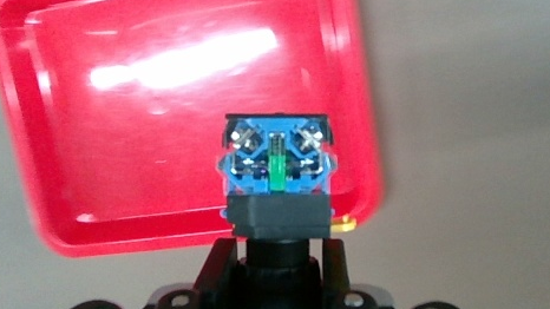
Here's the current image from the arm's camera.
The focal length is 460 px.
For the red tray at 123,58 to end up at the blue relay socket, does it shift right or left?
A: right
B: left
A
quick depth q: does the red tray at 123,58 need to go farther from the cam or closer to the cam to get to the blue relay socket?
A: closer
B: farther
A
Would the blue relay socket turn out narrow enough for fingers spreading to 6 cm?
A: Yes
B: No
A
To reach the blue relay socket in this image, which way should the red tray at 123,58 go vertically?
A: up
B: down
B
